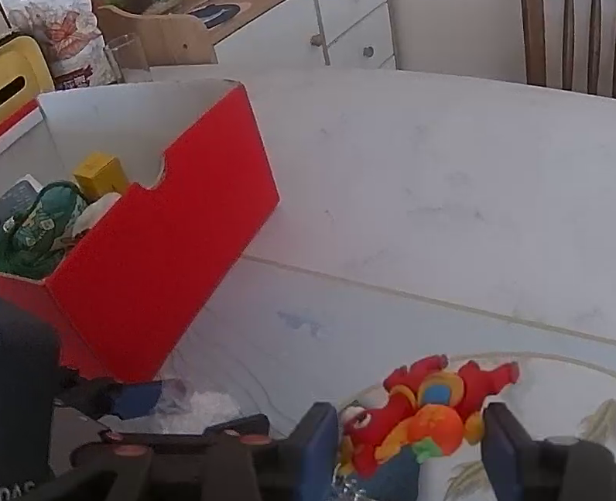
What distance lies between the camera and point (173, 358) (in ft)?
1.208

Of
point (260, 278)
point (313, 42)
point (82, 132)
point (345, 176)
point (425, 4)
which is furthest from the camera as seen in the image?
point (425, 4)

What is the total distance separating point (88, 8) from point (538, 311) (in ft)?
2.297

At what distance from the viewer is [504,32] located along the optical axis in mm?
1140

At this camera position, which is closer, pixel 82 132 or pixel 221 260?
pixel 221 260

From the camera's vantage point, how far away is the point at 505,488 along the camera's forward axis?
9.7 cm

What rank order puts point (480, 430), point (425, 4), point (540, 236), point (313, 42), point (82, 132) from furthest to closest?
1. point (425, 4)
2. point (313, 42)
3. point (82, 132)
4. point (540, 236)
5. point (480, 430)

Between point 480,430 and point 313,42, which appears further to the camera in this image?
point 313,42

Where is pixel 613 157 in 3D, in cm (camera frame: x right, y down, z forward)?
(24.5, -7.9, 42.0)

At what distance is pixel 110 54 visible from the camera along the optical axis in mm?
698

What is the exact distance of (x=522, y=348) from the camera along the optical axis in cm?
30.8

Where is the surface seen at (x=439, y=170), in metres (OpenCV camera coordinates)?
(0.104, -0.065, 0.454)

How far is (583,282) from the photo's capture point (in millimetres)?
332

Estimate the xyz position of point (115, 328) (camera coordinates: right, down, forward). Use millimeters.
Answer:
(-115, 44, 328)

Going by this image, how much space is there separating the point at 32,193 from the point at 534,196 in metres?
0.434

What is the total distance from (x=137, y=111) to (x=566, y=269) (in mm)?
365

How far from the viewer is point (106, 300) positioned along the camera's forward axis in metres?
0.320

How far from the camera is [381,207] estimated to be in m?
0.436

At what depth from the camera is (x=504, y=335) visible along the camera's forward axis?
318 mm

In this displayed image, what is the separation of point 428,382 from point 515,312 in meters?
0.208

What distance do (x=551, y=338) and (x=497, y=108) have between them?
0.915ft

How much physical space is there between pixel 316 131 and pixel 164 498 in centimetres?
48.9

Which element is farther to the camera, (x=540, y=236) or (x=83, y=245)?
(x=540, y=236)
